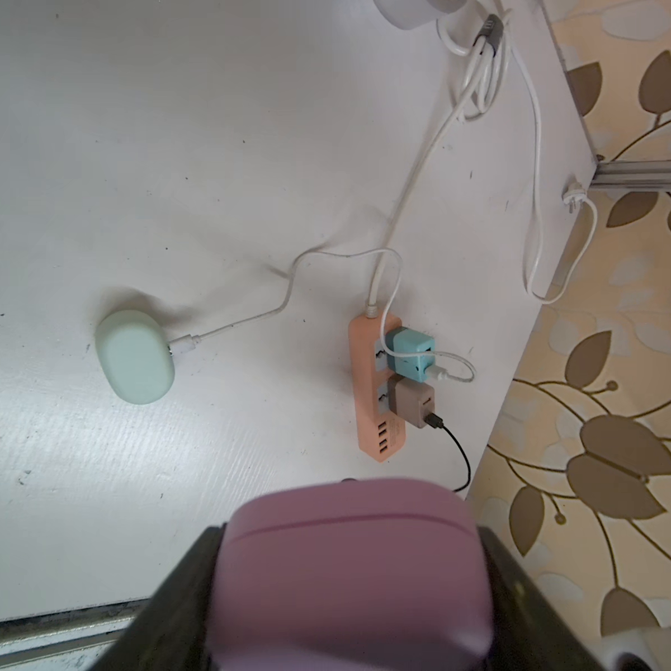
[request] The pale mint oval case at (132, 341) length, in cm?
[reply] roughly 6.0 centimeters
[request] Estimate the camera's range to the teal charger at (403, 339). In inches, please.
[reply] roughly 14.3 inches
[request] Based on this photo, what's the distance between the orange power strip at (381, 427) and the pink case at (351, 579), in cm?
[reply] roughly 35.6 centimeters
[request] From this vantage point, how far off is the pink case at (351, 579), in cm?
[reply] roughly 6.5 centimeters
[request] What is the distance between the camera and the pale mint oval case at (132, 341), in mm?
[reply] roughly 238 millimeters
